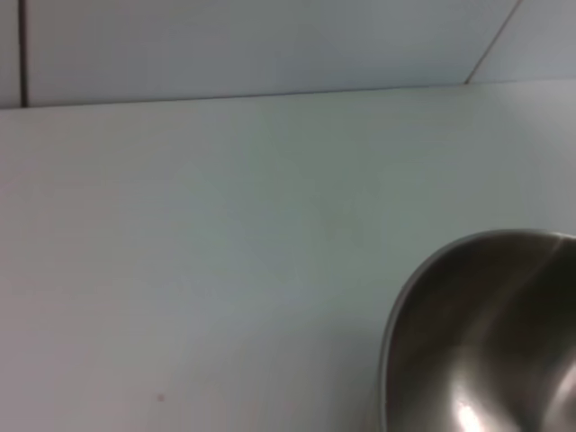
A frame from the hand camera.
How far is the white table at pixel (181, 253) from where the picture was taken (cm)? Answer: 30.4 cm
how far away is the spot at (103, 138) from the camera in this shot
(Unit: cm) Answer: 34.6 cm
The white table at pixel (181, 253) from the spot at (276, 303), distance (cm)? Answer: 6.0 cm
